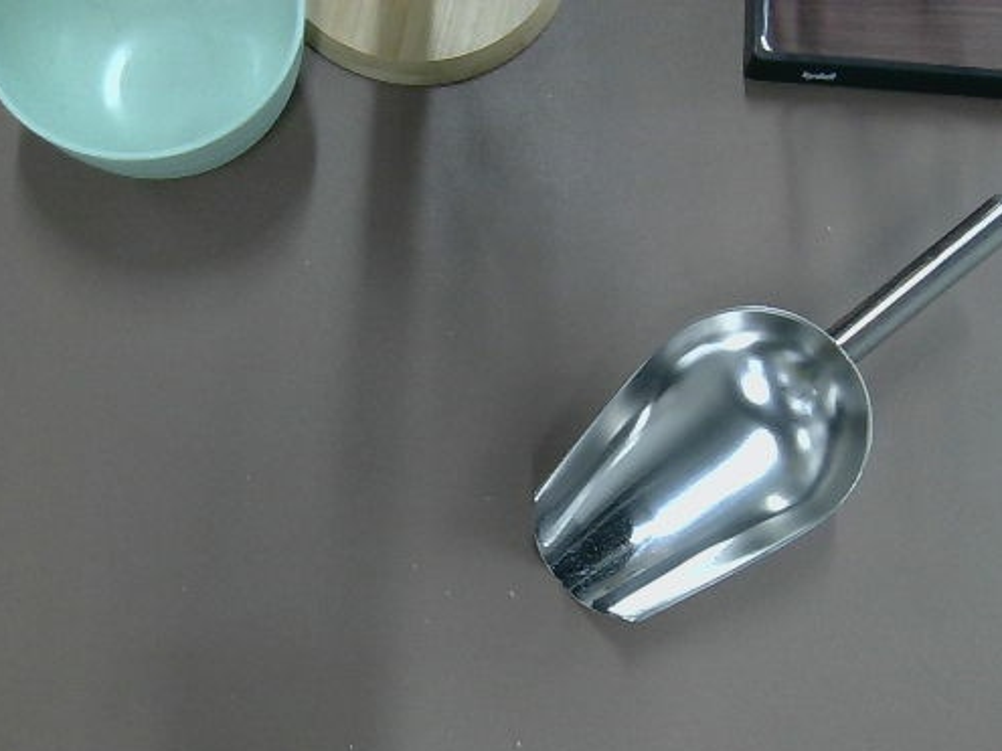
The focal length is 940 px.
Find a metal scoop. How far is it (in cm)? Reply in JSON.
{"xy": [729, 446], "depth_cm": 39.6}
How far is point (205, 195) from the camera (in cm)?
43.1
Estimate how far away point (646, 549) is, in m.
0.393
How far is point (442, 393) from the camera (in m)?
0.419
